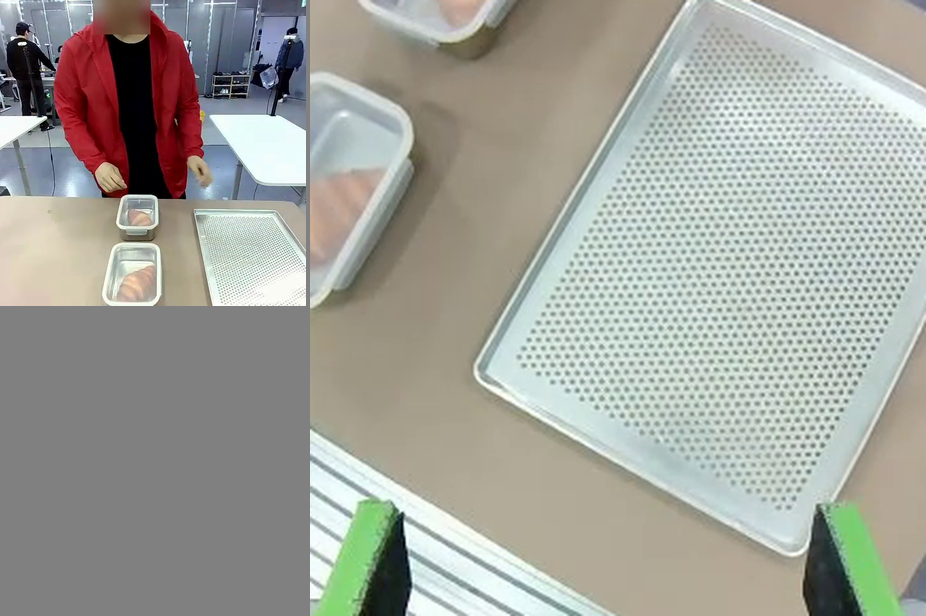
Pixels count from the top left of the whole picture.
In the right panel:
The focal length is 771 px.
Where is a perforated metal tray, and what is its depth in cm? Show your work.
Position in the image: (748, 256)
Edge pixels: (585, 173), (910, 354)
Size in pixels = sqrt((910 - 585)**2 + (354 - 173)**2) = 372 px
Real size ~ 31.1 cm
Distance = focal length * real size / size in pixels = 771 * 31.1 / 372 = 64.5 cm
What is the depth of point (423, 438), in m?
0.630
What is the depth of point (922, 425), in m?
0.596
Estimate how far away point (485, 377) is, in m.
0.624
